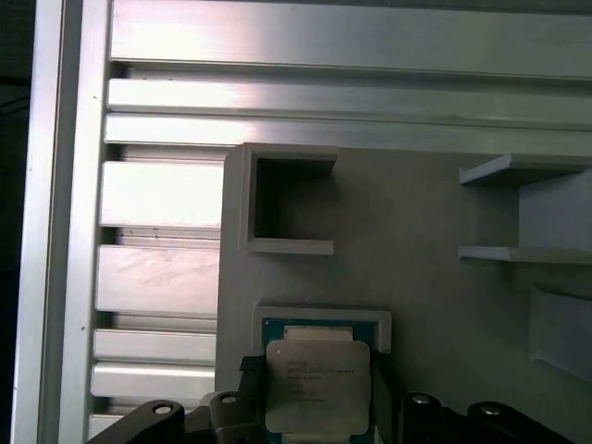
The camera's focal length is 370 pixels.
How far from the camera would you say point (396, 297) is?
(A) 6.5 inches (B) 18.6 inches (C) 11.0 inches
A
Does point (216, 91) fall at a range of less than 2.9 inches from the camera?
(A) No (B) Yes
A
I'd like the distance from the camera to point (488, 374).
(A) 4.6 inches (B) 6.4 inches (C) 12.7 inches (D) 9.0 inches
B
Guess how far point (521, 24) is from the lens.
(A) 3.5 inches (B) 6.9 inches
B
